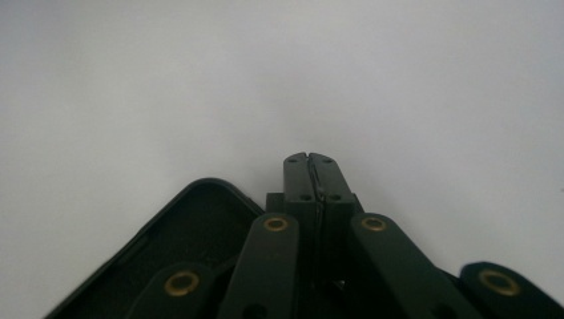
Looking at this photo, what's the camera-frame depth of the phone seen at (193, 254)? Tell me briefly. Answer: That's 0.085 m.
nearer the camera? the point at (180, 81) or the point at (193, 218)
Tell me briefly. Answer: That's the point at (193, 218).
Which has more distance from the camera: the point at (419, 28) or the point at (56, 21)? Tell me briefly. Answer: Looks like the point at (419, 28).
